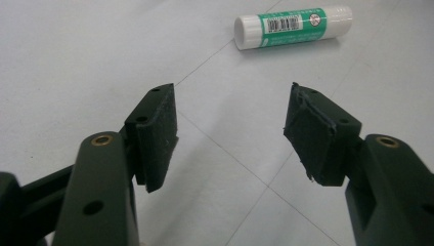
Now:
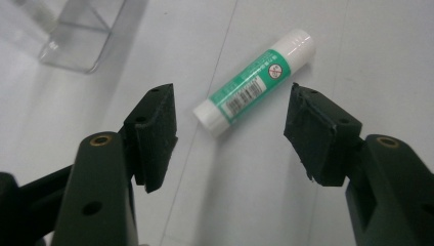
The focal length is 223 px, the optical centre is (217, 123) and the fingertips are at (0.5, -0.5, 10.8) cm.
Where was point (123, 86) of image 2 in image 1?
out of view
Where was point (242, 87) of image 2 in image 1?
[284, 16]
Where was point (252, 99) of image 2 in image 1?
[288, 29]
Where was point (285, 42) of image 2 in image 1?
[331, 8]
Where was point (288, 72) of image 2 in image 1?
[323, 28]
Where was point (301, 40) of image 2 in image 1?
[344, 11]
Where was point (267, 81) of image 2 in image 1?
[306, 24]
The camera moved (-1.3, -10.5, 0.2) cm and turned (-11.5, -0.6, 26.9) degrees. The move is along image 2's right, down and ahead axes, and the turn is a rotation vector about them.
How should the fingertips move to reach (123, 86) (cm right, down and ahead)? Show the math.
Same point in image 1: out of view, so can't triangulate
Depth by eye ≈ 18.3 cm
Right of the camera = (x - centre x) · depth / focal length = (123 - 217) · 18.3 / 223 = -7.7 cm
Down from the camera = (y - centre y) · depth / focal length = (86 - 123) · 18.3 / 223 = -3.0 cm
From the fingertips = (right, down, depth) - fingertips = (-7.7, -3.0, 18.3) - (0.5, -0.5, 10.8) = (-8.2, -2.5, 7.5) cm
Between the fingers? no
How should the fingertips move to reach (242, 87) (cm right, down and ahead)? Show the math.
Same point in image 1: (284, 16)
Lens distortion: small
With the camera's turn undone = (284, 16) rotated by (11.5, 0.6, -26.9) degrees = (221, -68)
Shift in y = -68 - 87 = -155 px
Pixels from centre = -68 - 123 = -191 px
Depth = (focal length · move down - pixels from centre · move ahead) / shift = (223 · (-10.5) - (-191) · 0.2) / (-155) = (-2341.5 - (-38.2)) / (-155) = -2303.3 / (-155) = 14.9 cm
Right of the camera = (x - centre x) · depth / focal length = (242 - 217) · 14.9 / 223 = 1.7 cm
Down from the camera = (y - centre y) · depth / focal length = (87 - 123) · 14.9 / 223 = -2.4 cm
From the fingertips = (right, down, depth) - fingertips = (1.7, -2.4, 14.9) - (0.5, -0.5, 10.8) = (1.2, -1.9, 4.1) cm
Between the fingers? no
